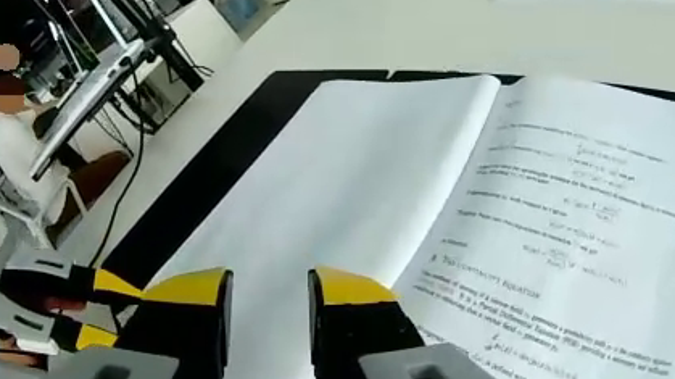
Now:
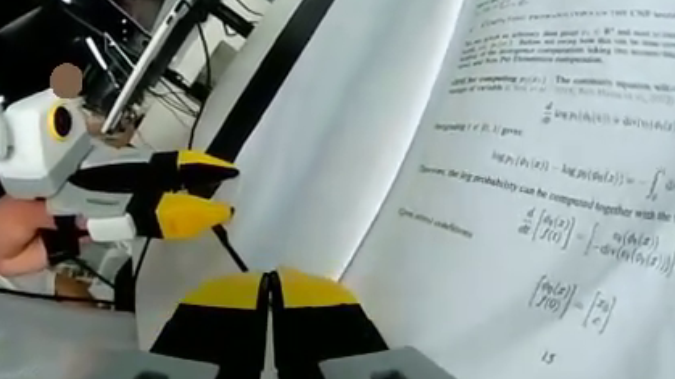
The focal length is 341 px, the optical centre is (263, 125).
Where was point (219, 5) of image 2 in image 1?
[169, 46]
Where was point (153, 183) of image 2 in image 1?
[71, 292]
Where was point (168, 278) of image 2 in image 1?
hidden
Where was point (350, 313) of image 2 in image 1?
on the gripper
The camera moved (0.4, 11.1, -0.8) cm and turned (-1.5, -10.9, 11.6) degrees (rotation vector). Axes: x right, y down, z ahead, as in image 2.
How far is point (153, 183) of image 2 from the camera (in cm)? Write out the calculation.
In image 1: (71, 292)
Lens distortion: too large to triangulate
Estimated depth ≈ 26.1 cm
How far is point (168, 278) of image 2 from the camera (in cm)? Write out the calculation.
In image 1: hidden, so can't triangulate
Estimated depth ≈ 26.1 cm
